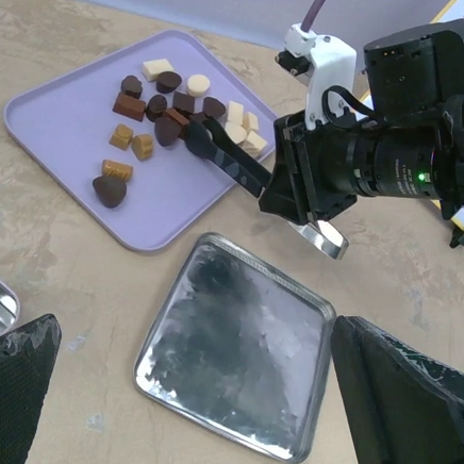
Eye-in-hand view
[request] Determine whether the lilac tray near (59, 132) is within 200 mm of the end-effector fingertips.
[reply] No
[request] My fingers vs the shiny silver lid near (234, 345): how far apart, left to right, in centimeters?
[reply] For the fingers to line up with the shiny silver lid near (234, 345), the hand should shift 1.3 cm to the right.
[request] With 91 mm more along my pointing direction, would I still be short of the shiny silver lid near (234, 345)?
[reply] Yes
